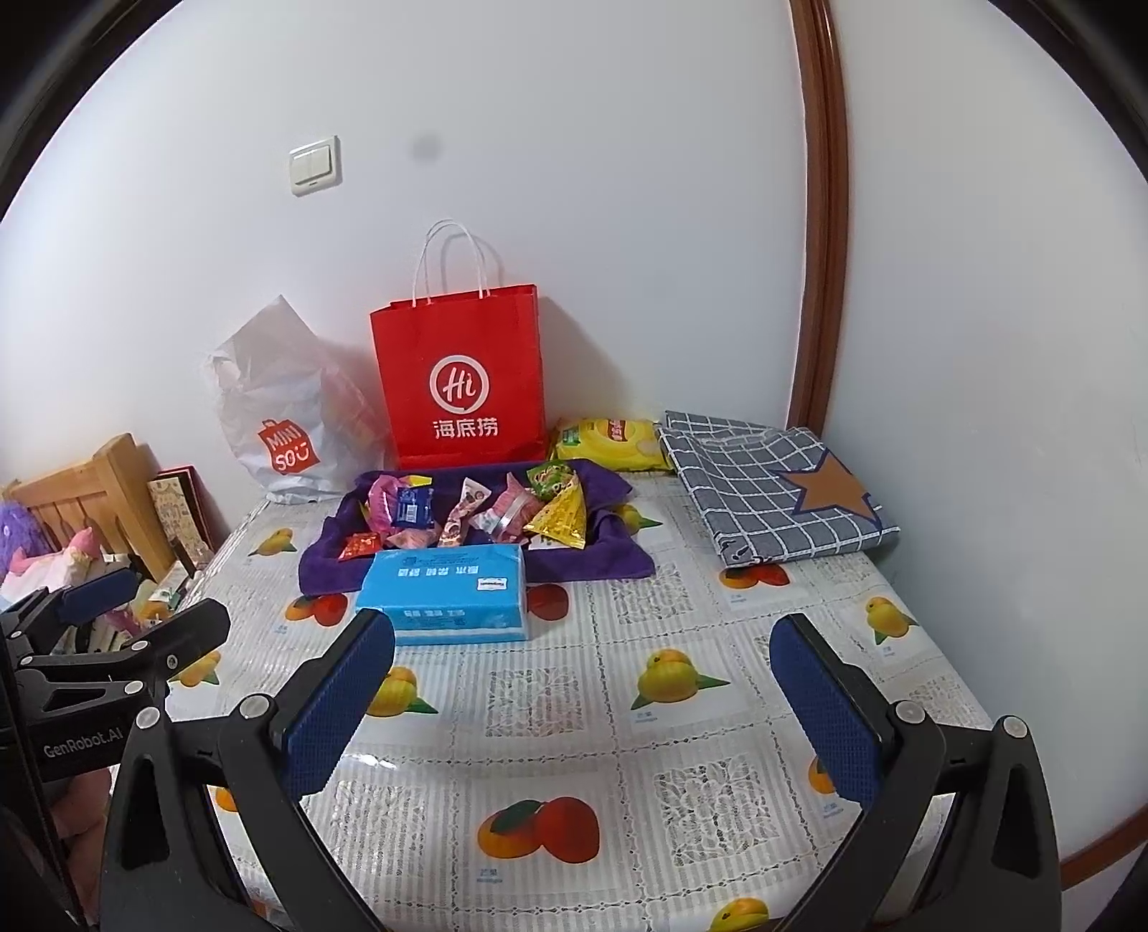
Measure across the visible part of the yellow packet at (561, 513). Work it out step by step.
Real span ≈ 5.7 cm
Edges: (549, 501), (585, 537)
Apparent span = √((585 - 549)² + (537 - 501)²) = 51 px
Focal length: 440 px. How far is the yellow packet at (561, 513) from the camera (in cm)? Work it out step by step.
Depth = focal length · real span / apparent span = 440 · 5.7 / 51 = 49.2 cm
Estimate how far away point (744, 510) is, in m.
0.52
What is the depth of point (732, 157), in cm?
51.0
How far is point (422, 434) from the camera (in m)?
0.61
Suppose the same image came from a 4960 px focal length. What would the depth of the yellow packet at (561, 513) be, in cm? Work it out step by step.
Depth = focal length · real span / apparent span = 4960 · 5.7 / 51 = 554.4 cm
